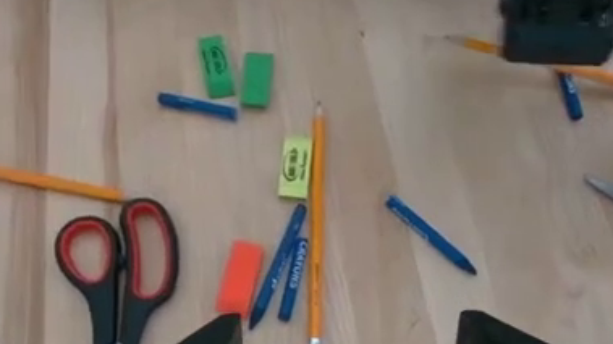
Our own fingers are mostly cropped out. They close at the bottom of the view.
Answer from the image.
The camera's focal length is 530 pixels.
Tell me the sideways offset of the red eraser @ (240, 278) relative to the end effector. Answer in cm.
Answer:
4.7 cm left.
Quick sanity check: is the yellow eraser @ (295, 167) closer than 20 cm to the end effector tips? (Y/N)
Answer:
N
What is the projected distance from the fingertips to the red eraser @ (240, 278) along the approach direction? Answer in cm.
Answer:
Something like 20.2 cm.
